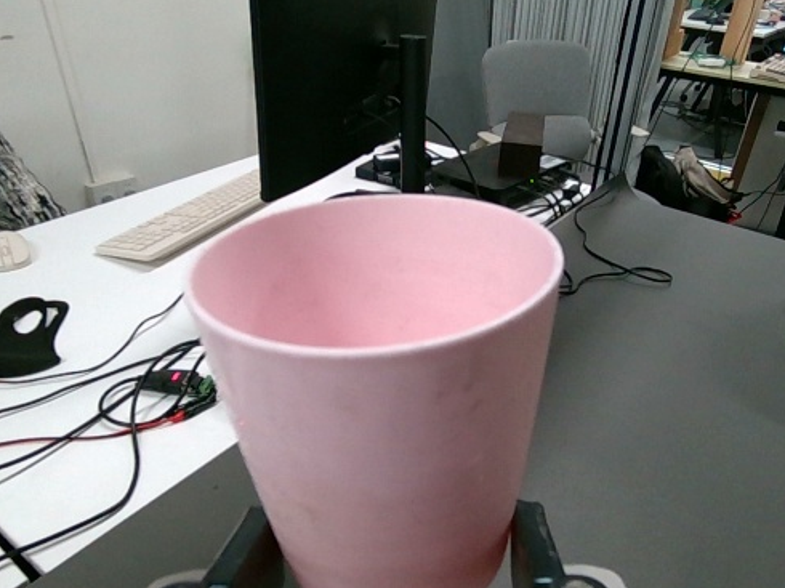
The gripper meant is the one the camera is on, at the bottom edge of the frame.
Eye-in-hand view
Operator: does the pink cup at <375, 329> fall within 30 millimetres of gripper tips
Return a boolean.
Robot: False
